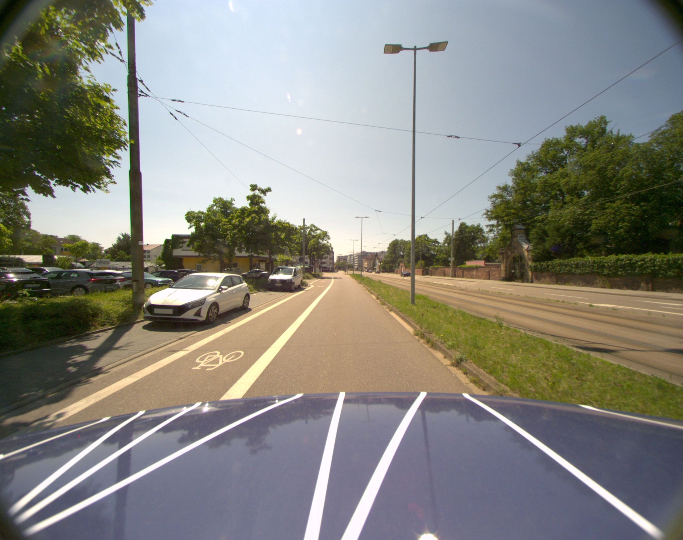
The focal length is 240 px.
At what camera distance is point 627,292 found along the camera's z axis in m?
15.1

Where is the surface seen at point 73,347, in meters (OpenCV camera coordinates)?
(-5.76, 1.59, 5.12)

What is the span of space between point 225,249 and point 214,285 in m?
18.8

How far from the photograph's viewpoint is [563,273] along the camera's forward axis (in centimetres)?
2211

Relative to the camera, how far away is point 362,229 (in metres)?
39.0

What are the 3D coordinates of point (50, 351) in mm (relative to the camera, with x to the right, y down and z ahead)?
(-5839, 1565, 4797)

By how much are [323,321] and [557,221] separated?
91.3 feet

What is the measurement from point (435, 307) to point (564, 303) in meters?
7.75

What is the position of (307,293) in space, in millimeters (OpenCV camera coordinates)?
(-2562, 1519, 17495)

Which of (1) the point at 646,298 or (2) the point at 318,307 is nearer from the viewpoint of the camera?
(2) the point at 318,307

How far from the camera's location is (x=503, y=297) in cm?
1430

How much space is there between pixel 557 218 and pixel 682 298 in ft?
46.8

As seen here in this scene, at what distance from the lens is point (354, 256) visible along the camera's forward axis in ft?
227

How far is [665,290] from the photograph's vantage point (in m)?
15.0

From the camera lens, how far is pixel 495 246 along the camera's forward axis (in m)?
37.2

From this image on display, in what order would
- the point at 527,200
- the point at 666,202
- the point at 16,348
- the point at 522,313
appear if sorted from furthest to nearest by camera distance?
the point at 527,200, the point at 666,202, the point at 522,313, the point at 16,348

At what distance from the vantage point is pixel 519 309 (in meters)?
9.82

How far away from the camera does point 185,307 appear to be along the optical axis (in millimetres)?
6487

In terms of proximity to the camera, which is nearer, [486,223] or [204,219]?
[204,219]

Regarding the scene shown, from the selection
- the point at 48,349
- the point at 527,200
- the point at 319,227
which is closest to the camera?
the point at 48,349

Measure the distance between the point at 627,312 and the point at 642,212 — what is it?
15.3 m

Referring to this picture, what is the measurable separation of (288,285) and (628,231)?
31.0 meters

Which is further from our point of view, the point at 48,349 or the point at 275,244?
the point at 275,244
